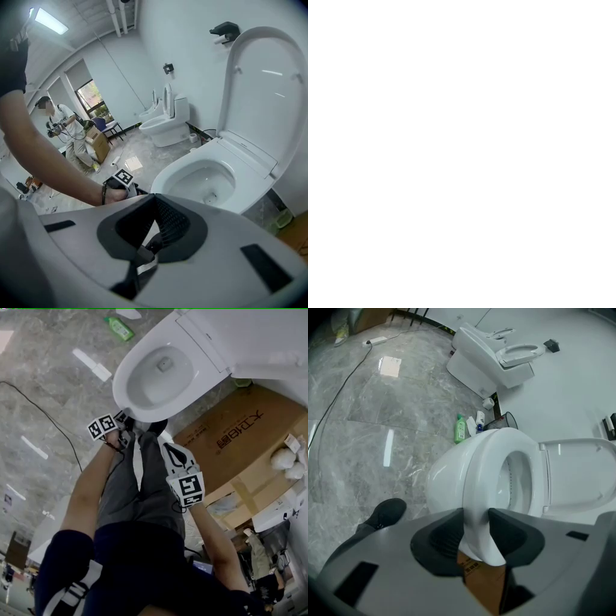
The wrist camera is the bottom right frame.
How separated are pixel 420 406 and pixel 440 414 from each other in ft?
0.478

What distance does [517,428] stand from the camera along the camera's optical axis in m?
0.752

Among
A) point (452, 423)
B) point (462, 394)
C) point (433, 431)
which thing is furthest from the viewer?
point (462, 394)

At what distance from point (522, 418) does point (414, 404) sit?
932mm

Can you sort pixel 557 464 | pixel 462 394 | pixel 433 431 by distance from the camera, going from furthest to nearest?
pixel 462 394, pixel 433 431, pixel 557 464

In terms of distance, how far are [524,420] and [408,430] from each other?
96.4cm

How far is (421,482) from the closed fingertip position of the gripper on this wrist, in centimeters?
45.6

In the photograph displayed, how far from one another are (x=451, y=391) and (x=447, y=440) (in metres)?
0.472

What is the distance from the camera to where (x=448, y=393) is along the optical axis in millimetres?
658

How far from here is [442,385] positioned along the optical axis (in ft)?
2.083

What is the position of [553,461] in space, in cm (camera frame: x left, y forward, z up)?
(-49.7, 35.0, 0.4)

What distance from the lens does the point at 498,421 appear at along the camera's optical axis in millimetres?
740

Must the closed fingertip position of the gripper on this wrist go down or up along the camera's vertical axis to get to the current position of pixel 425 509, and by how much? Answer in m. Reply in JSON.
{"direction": "down", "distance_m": 0.211}

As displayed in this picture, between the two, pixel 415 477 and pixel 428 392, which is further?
pixel 428 392

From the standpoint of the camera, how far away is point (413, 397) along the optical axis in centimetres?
49.6

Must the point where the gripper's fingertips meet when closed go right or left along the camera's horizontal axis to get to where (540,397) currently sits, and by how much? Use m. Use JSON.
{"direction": "right", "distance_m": 0.698}

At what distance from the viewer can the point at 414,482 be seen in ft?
1.527

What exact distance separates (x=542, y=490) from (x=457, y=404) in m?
0.852

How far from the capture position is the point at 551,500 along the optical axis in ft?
1.108

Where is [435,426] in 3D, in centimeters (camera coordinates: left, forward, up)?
(17.3, 57.0, 23.0)

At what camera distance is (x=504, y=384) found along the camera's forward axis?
2.202 feet

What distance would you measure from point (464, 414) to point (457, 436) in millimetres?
254

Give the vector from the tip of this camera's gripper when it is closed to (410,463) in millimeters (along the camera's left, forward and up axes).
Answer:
(299, 358, 48)

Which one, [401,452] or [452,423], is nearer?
[401,452]

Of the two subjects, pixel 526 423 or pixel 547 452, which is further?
pixel 526 423

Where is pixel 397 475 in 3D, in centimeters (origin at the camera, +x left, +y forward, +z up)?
(32.5, 42.2, -6.6)

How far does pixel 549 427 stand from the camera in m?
0.526
